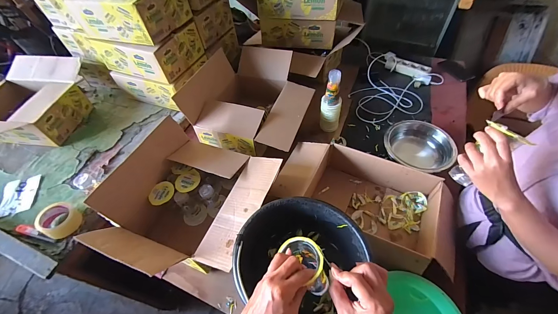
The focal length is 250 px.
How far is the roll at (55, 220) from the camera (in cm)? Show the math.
Edges: (34, 220), (82, 220)
True size: about 14.8 cm
Size in pixels = 82 - 34 = 48 px
Depth = focal length * true size / size in pixels = 250 * 14.8 / 48 = 77.1 cm
